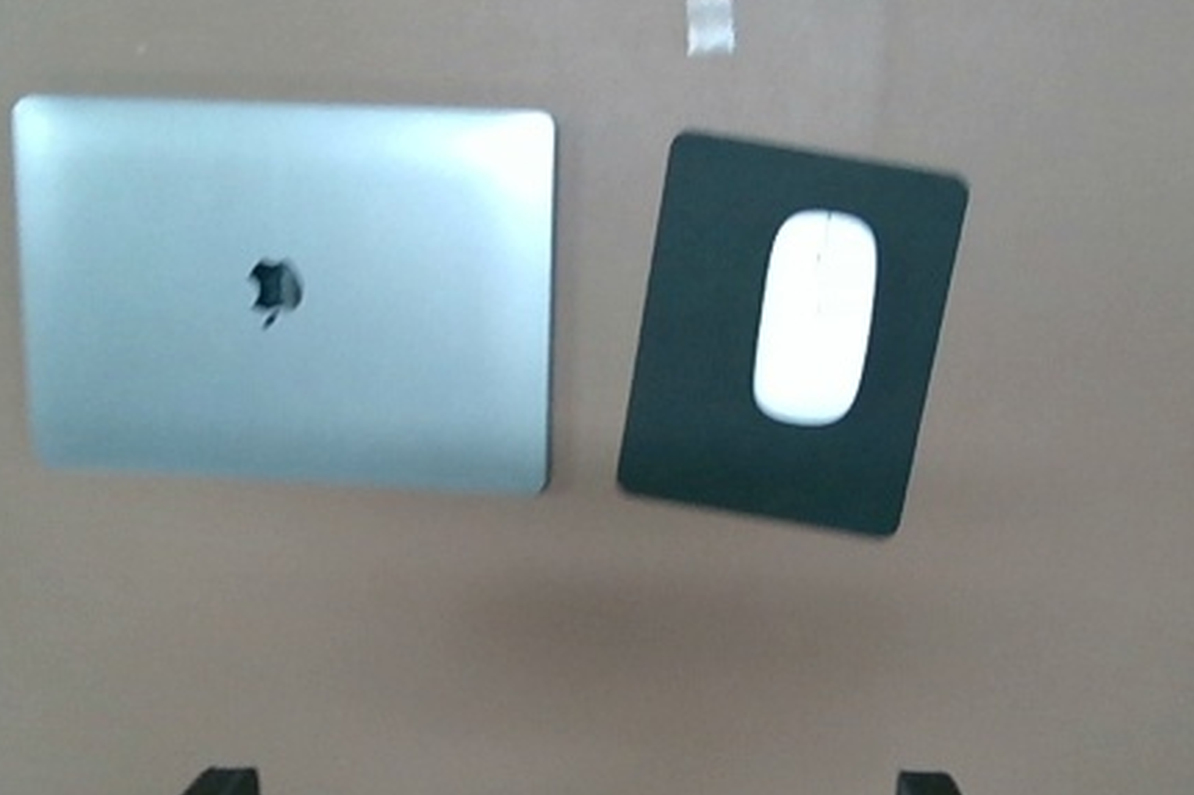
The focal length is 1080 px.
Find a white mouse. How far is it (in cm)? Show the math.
Position in the image: (815, 322)
Opposite edges: (803, 426), (827, 211)
Span in the image = sqrt((827 - 803)^2 + (426 - 211)^2) = 216 px
Physical span: about 12.0 cm
Distance from the camera = focal length * physical span / span in the image = 1080 * 12.0 / 216 = 60.0 cm
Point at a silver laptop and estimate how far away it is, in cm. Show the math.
Position in the image: (281, 289)
Opposite edges: (22, 285), (549, 303)
Span in the image = sqrt((549 - 22)^2 + (303 - 285)^2) = 527 px
Physical span: about 30.4 cm
Distance from the camera = focal length * physical span / span in the image = 1080 * 30.4 / 527 = 62.3 cm
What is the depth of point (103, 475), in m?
0.635
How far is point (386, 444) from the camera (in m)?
0.612
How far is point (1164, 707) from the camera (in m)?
0.619
